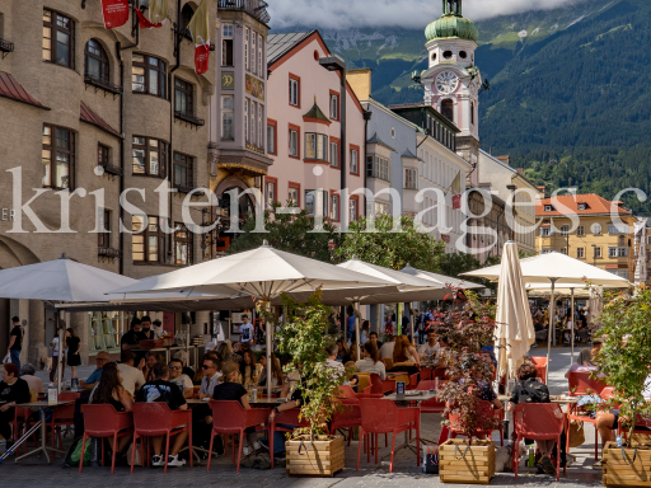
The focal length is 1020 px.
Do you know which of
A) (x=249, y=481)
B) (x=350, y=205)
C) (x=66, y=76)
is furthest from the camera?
(x=350, y=205)

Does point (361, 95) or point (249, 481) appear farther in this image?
point (361, 95)

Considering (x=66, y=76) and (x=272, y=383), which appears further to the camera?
(x=66, y=76)

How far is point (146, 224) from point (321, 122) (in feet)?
58.1

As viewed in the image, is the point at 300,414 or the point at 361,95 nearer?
the point at 300,414

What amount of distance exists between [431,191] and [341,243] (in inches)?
1527

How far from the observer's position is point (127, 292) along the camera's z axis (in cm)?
1581

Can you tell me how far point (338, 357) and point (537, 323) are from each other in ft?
75.5

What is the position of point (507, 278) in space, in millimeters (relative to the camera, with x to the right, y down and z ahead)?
(2681, 514, 14820)

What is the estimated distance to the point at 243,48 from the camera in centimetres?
4467

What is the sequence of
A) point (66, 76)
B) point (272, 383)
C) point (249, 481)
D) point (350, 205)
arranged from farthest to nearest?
point (350, 205) > point (66, 76) > point (272, 383) > point (249, 481)

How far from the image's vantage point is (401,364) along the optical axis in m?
21.0

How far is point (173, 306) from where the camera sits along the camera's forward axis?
20.0 metres

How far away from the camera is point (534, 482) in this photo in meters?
11.9

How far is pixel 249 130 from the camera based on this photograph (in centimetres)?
4542

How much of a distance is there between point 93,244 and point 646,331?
25.9 meters

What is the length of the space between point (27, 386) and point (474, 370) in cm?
661

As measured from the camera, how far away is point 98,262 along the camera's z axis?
1394 inches

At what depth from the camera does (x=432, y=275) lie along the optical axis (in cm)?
2414

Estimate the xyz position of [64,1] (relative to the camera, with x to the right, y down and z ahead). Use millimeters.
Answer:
(-8386, -7804, 33095)

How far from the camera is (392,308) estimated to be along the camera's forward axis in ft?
168

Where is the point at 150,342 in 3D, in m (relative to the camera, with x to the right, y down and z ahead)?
(-4.15, 2.34, 24.64)

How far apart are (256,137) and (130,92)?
9.00m
